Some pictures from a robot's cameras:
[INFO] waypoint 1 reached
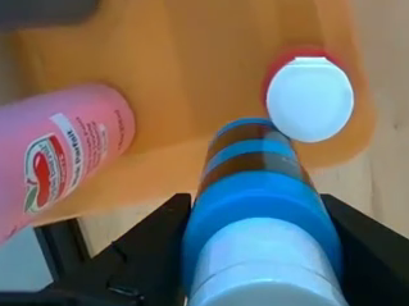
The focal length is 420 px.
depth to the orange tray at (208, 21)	22.7 cm
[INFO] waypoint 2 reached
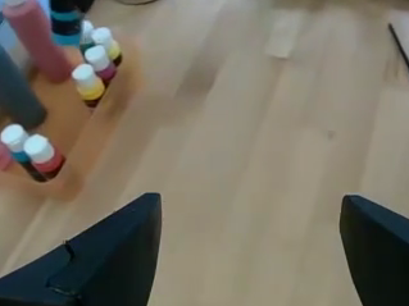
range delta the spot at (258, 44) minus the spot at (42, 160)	17.7 cm
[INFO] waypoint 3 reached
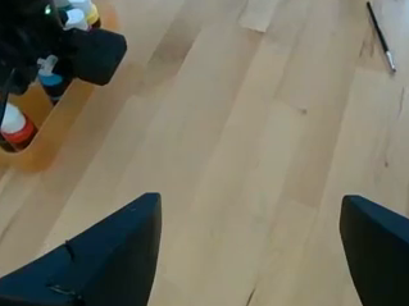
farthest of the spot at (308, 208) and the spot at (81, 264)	the spot at (308, 208)
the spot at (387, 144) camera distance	52.0 cm
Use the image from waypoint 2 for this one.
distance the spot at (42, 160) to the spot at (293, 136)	31.5 cm
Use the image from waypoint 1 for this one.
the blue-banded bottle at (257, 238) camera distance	7.4 cm
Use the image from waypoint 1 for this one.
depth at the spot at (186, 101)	24.4 cm
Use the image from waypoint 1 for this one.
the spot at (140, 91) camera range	24.8 cm
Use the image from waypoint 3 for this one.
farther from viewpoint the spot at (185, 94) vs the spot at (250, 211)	the spot at (185, 94)
